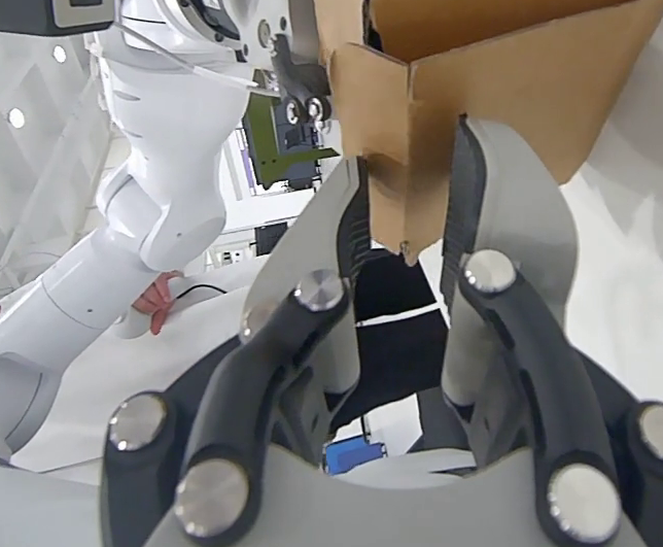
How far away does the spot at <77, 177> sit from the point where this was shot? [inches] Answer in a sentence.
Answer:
In this image, the depth of the spot at <77, 177> is roughly 240.7 inches.
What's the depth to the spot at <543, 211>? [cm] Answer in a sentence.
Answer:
From the viewpoint of this photo, the spot at <543, 211> is 8.8 centimetres away.
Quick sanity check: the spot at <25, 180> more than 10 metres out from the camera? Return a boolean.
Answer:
False
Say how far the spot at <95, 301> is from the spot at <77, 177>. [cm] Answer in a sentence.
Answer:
The vector from the spot at <95, 301> to the spot at <77, 177> has a length of 629.6 centimetres.
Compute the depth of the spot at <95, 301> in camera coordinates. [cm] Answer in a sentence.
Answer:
The spot at <95, 301> has a depth from the camera of 57.1 centimetres.
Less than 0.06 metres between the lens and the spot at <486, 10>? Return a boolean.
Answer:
False
